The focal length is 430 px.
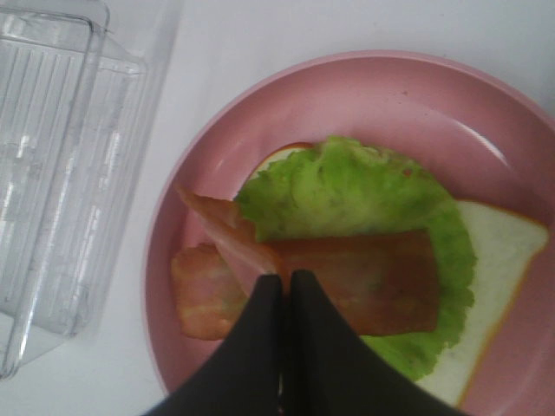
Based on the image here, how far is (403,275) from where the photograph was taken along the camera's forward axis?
0.179 meters

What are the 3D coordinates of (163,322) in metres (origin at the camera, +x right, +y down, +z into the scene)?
(-0.056, 0.064, 0.212)

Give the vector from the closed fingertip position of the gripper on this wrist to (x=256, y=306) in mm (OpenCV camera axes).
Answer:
(-5, -6, -23)

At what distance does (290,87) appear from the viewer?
0.209 m

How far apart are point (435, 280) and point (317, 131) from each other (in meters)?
0.090

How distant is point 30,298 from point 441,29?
0.808 feet

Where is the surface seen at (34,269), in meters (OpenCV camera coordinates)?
(-0.120, 0.038, 0.216)

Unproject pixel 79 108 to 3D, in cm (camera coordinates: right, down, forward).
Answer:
(-9.8, -4.1, 21.6)

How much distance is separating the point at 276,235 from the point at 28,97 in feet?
0.649

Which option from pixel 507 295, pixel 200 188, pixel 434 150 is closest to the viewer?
pixel 507 295

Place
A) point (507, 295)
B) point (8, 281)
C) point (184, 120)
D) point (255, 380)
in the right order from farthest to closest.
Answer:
point (8, 281) > point (184, 120) > point (507, 295) > point (255, 380)

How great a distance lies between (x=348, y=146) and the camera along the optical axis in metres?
0.192

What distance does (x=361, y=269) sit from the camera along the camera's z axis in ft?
0.602

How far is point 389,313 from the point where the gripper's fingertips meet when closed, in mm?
78

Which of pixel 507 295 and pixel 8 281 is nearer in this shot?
pixel 507 295

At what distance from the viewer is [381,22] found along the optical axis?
224mm

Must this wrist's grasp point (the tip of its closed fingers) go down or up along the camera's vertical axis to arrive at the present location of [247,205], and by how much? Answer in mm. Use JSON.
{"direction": "up", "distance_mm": 25}

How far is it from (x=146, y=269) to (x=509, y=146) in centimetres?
17.5

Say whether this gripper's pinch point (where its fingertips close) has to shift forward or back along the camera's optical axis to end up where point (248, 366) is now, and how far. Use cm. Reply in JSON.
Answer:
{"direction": "back", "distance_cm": 4.5}

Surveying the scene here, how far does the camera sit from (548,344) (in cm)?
18.4

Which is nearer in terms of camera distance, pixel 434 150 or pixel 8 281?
pixel 434 150

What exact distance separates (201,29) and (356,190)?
0.139m

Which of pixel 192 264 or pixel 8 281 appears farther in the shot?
pixel 8 281

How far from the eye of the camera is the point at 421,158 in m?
0.205

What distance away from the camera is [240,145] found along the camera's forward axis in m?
0.225

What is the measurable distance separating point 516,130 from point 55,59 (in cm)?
26.5

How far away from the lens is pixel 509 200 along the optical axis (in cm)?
19.1
